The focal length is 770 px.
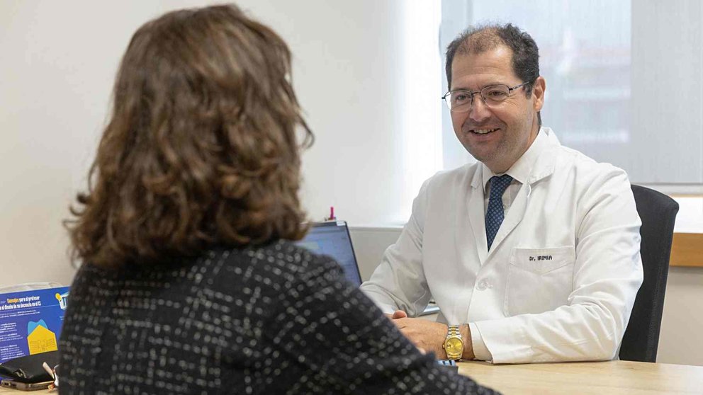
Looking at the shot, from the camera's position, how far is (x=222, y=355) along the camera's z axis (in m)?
0.75

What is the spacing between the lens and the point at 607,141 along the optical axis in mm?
3043

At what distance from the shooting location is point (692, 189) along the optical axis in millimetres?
2861

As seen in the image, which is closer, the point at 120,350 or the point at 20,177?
the point at 120,350

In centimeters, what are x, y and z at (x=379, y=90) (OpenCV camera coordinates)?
(11, -43, 314)

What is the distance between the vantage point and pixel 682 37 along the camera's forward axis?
111 inches

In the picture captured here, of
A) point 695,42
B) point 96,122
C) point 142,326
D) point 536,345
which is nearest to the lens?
point 142,326

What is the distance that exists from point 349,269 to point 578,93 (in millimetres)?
1255

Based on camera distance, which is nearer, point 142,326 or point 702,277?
point 142,326

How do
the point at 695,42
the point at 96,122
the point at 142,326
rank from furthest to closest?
the point at 695,42
the point at 96,122
the point at 142,326

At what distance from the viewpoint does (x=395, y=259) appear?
2115 mm

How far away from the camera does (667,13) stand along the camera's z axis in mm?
2852

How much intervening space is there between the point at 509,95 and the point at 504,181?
0.22 meters

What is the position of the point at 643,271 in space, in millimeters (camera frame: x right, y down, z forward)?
(660, 168, 1746)

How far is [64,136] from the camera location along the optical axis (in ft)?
6.25

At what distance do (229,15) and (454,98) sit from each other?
1.31 meters

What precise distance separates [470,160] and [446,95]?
124cm

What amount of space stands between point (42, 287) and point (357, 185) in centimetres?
146

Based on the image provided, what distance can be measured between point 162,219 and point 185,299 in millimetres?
83

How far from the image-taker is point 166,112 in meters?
0.79

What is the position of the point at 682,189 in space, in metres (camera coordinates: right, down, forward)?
(1.24, -0.03, 2.88)

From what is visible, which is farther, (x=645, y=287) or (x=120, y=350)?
(x=645, y=287)

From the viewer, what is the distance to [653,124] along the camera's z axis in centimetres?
293
